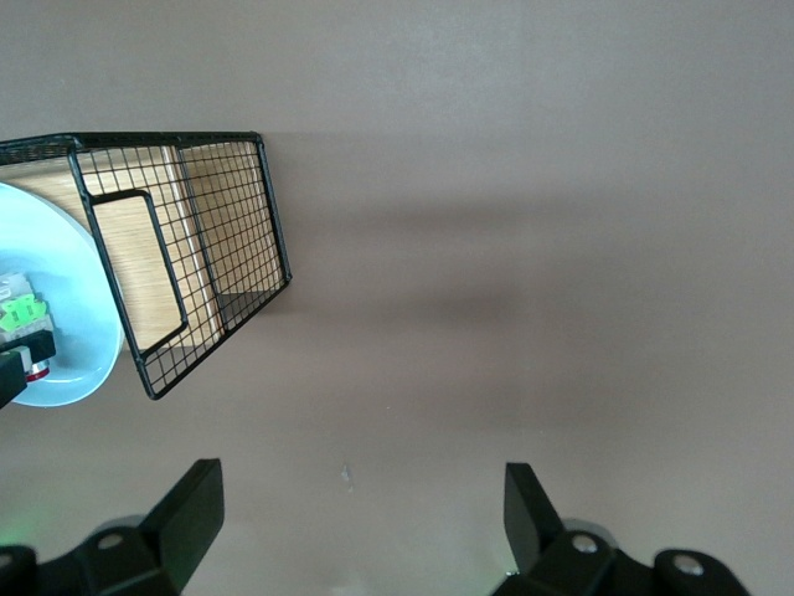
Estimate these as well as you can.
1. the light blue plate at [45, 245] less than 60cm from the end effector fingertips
yes
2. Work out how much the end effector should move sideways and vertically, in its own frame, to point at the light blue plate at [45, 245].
left 26.0cm, up 7.8cm
